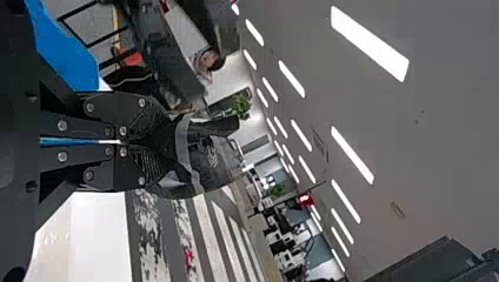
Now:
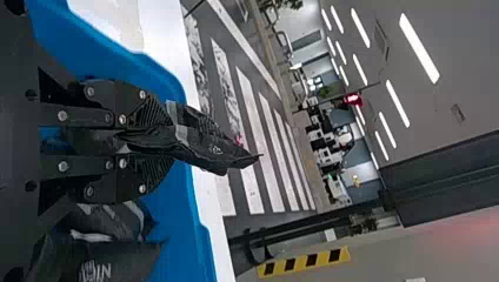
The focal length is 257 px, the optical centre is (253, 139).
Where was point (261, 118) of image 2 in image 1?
[216, 228]
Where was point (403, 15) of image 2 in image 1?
[333, 127]
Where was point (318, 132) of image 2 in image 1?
[276, 233]
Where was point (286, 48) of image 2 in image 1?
[237, 152]
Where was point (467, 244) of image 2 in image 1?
out of view
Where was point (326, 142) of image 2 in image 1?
[286, 244]
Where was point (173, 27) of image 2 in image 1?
[111, 210]
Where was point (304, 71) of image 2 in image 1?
[256, 171]
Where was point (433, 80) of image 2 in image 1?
[369, 181]
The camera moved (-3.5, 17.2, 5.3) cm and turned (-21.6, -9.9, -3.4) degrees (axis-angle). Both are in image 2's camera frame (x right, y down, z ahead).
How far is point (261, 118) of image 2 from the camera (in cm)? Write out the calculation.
Same point in image 1: (216, 228)
Lens distortion: small
Without the rotation = (216, 228) rotated by (21.6, 9.9, 3.4) degrees = (260, 126)
Shift in y = 126 - 118 = 8 px, too small to triangulate
Depth by eye: about 434.3 cm
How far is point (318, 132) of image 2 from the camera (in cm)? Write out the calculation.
Same point in image 1: (276, 233)
Lens distortion: small
Without the rotation = (276, 233) rotated by (21.6, 9.9, 3.4) degrees = (317, 136)
Shift in y = 136 - 132 = 4 px, too small to triangulate
Depth by eye: about 944.1 cm
